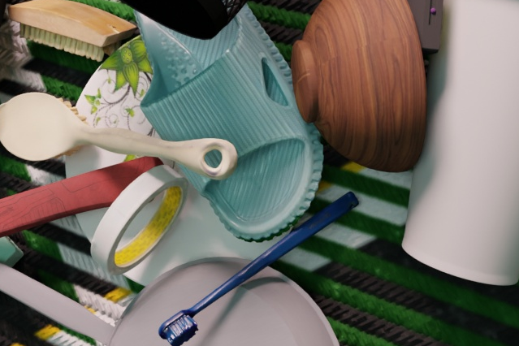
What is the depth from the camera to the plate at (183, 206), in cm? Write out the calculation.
Edges: (116, 50), (249, 260)
Actual size across the line of sight ≈ 21.7 cm
Apparent size = √((249 - 116)² + (260 - 50)²) = 249 px
Focal length ≈ 750 px
Depth = focal length × actual size / apparent size = 750 × 21.7 / 249 = 65.4 cm
